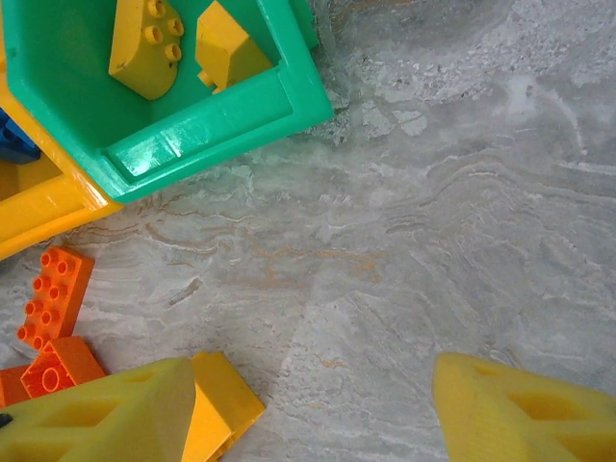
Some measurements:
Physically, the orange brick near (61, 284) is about 62 millimeters in length.
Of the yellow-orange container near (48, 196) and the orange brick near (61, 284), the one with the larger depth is the orange brick.
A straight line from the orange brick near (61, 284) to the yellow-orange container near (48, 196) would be 62 millimeters long.
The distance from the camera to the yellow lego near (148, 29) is 200 millimeters.
